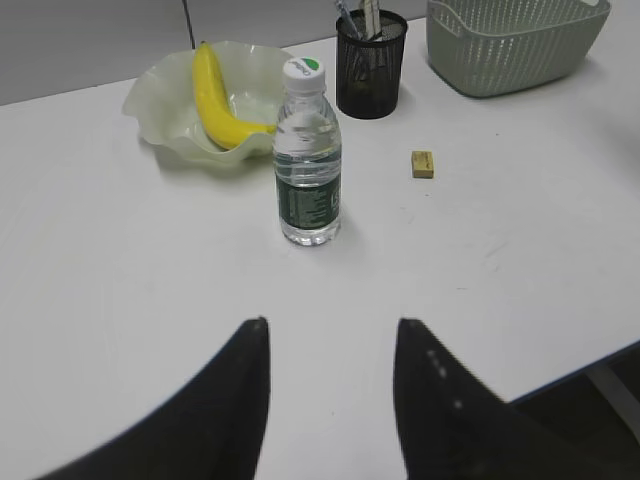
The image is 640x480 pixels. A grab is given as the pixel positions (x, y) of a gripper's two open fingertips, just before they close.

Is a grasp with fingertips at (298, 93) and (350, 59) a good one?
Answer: No

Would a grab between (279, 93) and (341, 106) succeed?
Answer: Yes

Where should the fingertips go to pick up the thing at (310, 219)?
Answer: [[268, 110], [341, 108]]

